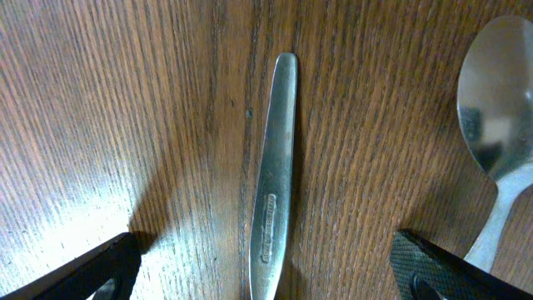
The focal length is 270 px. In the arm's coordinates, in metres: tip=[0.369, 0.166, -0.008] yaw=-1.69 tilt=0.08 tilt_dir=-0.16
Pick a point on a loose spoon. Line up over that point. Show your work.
Loose spoon: at (498, 126)
Going straight down, the gripper lands at: (264, 245)
Error right in the image ≈ 0.063 m
Error up in the image ≈ 0.047 m
Image right, in the arm's axes = (cos(yaw), sin(yaw)) = (cos(-1.69), sin(-1.69)) = (-0.119, -0.993)
Image up, in the arm's axes = (-sin(yaw), cos(yaw)) = (0.993, -0.119)
Move = error right * image right + error up * image up = 0.063 * (-0.119, -0.993) + 0.047 * (0.993, -0.119) = (0.039, -0.068) m
Target = tip + move = (0.369, 0.166) + (0.039, -0.068) = (0.408, 0.098) m
Distance to move = sqrt(0.039^2 + (-0.068)^2) = 0.078 m
Already lined up (within 0.02 m)? 0.078 >= 0.02, so no
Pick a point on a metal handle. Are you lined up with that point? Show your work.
Metal handle: at (273, 183)
Going straight down, the gripper lands at: (264, 245)
Error right in the image ≈ 0.003 m
Error up in the image ≈ 0.028 m
Image right, in the arm's axes = (cos(yaw), sin(yaw)) = (cos(-1.69), sin(-1.69)) = (-0.119, -0.993)
Image up, in the arm's axes = (-sin(yaw), cos(yaw)) = (0.993, -0.119)
Move = error right * image right + error up * image up = 0.003 * (-0.119, -0.993) + 0.028 * (0.993, -0.119) = (0.027, -0.006) m
Target = tip + move = (0.369, 0.166) + (0.027, -0.006) = (0.396, 0.160) m
Distance to move = sqrt(0.027^2 + (-0.006)^2) = 0.028 m
Lined up (within 0.02 m)? 0.028 >= 0.02, so no
